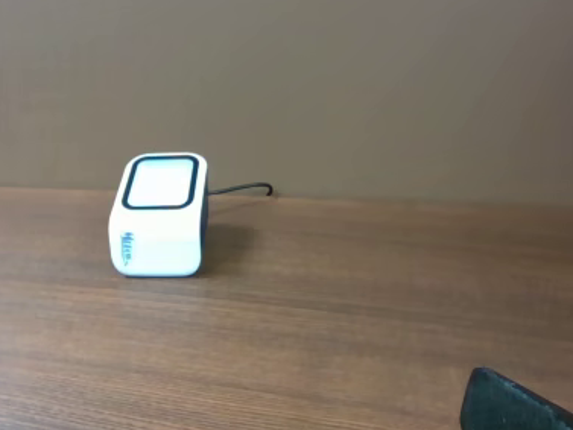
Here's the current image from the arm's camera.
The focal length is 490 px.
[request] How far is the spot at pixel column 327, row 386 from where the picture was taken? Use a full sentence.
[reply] Measured from the camera, the spot at pixel column 327, row 386 is 35.2 cm away.
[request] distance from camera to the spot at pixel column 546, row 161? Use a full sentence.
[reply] The image puts the spot at pixel column 546, row 161 at a depth of 59.8 cm.
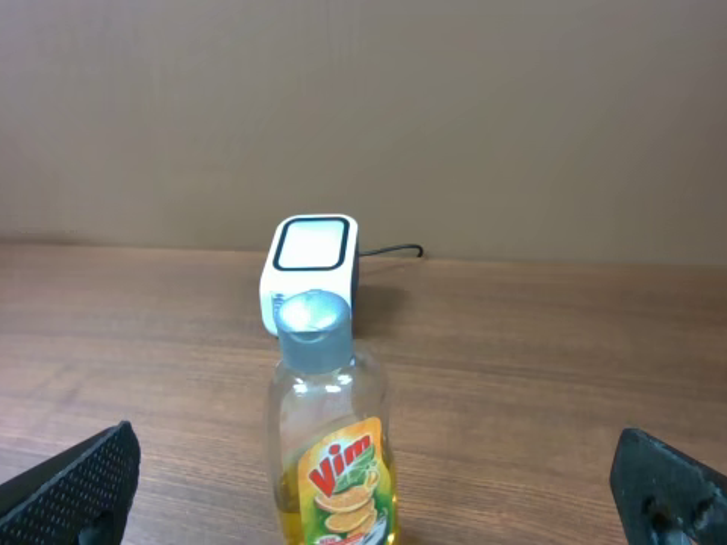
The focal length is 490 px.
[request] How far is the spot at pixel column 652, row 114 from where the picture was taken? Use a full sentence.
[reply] Measured from the camera, the spot at pixel column 652, row 114 is 51.0 cm away.
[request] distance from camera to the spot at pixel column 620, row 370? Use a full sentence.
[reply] The image puts the spot at pixel column 620, row 370 at a depth of 40.7 cm.
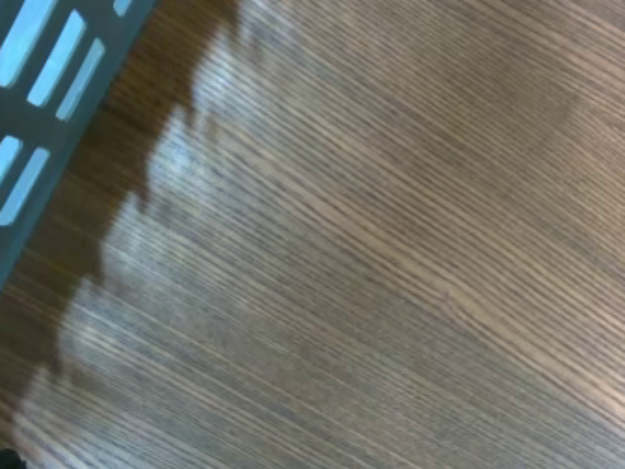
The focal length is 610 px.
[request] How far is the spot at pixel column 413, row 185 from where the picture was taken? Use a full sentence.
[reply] Measured from the camera, the spot at pixel column 413, row 185 is 24.2 cm away.
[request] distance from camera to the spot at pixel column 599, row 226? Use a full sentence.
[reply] The image puts the spot at pixel column 599, row 226 at a depth of 23.9 cm.
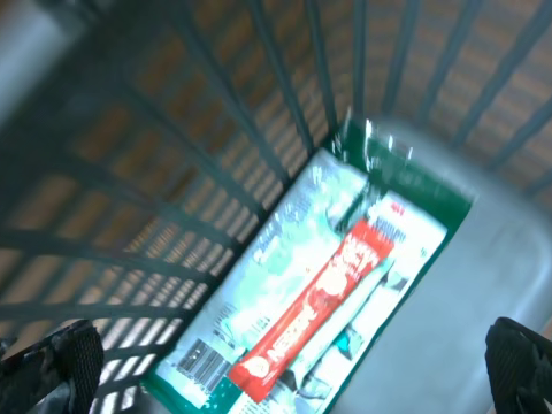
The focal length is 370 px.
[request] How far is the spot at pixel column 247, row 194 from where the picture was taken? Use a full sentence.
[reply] Measured from the camera, the spot at pixel column 247, row 194 is 27.6 cm away.
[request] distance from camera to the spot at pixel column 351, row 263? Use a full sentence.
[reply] The image puts the spot at pixel column 351, row 263 at a depth of 27.2 cm.
